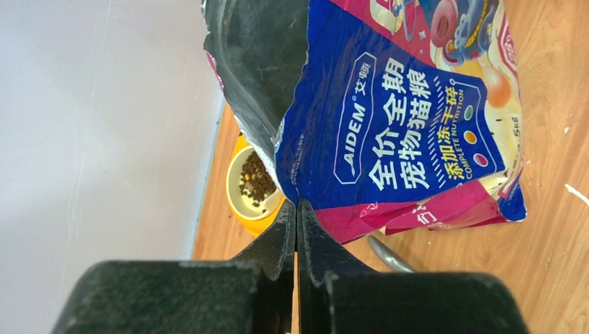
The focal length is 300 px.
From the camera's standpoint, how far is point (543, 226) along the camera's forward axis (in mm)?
325

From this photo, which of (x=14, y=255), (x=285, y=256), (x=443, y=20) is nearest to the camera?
(x=285, y=256)

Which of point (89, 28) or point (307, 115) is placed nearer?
point (307, 115)

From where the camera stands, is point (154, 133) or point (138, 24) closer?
point (138, 24)

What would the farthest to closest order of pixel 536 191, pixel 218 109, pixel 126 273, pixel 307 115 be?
1. pixel 218 109
2. pixel 536 191
3. pixel 307 115
4. pixel 126 273

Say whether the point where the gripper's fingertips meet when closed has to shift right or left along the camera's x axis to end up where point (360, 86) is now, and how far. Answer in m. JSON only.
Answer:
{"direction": "right", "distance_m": 0.035}

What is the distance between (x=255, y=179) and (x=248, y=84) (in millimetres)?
400

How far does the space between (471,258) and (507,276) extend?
3.9cm

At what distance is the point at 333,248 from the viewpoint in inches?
3.43

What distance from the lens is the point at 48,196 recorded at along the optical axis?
470 millimetres

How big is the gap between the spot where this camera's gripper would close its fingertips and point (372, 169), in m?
0.05

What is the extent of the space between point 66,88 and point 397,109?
50.8 centimetres

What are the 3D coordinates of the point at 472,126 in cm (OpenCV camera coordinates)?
(13.0, -3.3, 22.5)

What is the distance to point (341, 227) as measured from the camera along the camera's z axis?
16.3 cm

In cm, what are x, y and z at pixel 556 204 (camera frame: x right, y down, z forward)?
(27.6, 3.7, 32.0)

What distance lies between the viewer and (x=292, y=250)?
0.09 meters

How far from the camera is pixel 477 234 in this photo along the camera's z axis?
14.18 inches

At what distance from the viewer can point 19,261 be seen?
1.514 ft

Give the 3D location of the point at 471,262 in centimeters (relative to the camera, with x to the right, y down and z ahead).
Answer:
(20.8, 11.3, 36.2)

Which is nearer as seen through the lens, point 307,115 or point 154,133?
point 307,115

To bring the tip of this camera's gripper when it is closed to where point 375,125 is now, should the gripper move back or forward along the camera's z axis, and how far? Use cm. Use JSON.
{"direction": "forward", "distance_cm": 2.7}

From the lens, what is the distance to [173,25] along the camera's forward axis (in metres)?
0.56

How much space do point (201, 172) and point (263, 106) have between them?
0.58 m

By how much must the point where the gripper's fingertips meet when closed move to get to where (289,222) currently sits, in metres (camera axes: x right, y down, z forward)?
(-0.002, 0.002, -0.040)

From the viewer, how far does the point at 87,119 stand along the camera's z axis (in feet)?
1.60

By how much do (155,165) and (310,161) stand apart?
0.53 meters
